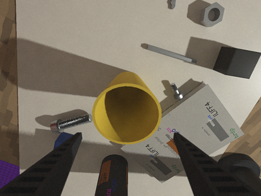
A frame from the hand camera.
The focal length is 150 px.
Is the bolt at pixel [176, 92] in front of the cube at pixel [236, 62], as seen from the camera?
no
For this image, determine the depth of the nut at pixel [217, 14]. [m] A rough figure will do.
0.21 m
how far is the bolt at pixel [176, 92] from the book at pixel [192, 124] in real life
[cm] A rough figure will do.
7 cm
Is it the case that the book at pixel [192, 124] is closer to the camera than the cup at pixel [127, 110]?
no
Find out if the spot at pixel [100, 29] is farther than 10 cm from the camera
yes
